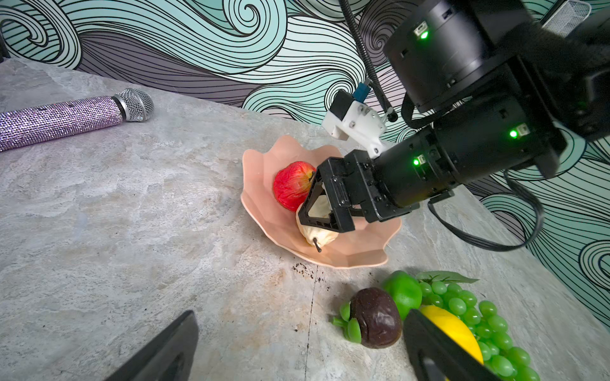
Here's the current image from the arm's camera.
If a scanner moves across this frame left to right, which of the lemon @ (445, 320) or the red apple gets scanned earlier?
the red apple
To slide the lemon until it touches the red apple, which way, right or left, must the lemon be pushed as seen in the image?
left
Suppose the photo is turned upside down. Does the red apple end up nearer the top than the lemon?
no
